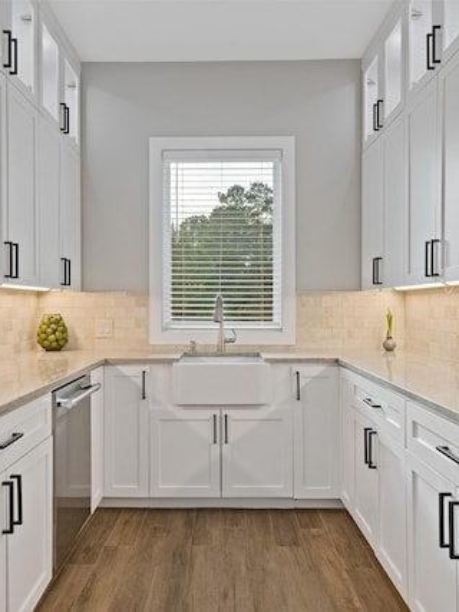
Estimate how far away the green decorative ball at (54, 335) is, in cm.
377.3
